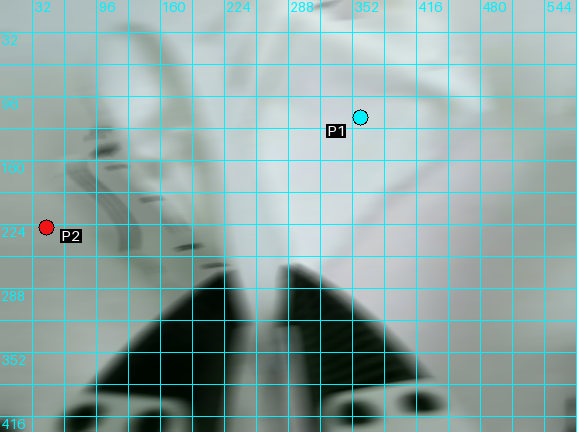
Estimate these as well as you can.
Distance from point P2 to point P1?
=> ~18.2 centimeters
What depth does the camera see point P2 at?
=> ~22.9 centimeters
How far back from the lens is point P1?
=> ~20.5 centimeters
